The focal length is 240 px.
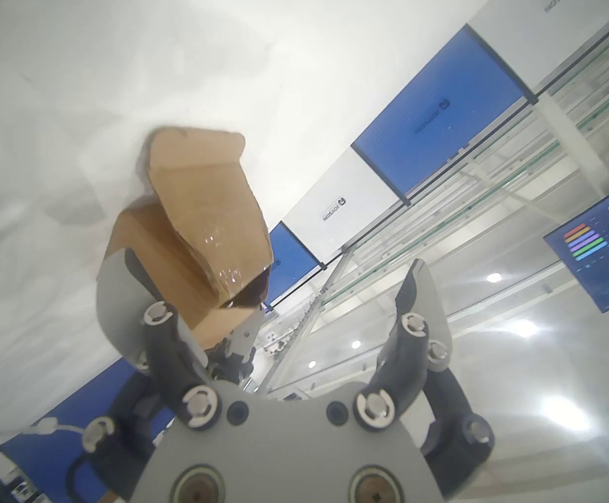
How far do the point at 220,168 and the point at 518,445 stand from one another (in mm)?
4761

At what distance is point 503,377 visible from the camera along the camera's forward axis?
10.956 feet

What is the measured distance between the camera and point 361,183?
2939 mm

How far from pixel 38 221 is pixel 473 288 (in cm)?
496.1

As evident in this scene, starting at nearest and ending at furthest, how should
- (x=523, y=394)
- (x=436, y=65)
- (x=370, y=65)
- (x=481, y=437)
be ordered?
(x=481, y=437), (x=370, y=65), (x=436, y=65), (x=523, y=394)

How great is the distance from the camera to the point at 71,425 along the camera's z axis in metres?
0.374

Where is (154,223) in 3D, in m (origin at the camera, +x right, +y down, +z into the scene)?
(-0.091, -0.017, 0.137)

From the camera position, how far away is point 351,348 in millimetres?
5769

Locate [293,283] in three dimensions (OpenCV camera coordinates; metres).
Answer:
(-0.169, 0.506, 3.786)

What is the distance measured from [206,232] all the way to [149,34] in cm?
8.7

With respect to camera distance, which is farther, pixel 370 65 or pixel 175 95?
pixel 370 65

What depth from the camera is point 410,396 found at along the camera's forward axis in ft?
0.224

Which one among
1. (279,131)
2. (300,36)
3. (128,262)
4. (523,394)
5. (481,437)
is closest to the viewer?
(481,437)

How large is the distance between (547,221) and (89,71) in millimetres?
5092

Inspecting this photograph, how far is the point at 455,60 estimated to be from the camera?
2.186 m

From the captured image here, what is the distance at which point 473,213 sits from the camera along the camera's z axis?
4407 mm

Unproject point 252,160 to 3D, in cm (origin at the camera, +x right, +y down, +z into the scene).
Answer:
(-4.8, -8.4, 21.3)

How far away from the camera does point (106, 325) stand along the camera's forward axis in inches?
3.10

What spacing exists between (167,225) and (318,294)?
630.8 centimetres

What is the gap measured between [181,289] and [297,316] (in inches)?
259.25

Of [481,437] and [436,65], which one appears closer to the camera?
[481,437]

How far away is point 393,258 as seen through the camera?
530.9 centimetres

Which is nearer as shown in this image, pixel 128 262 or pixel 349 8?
pixel 128 262
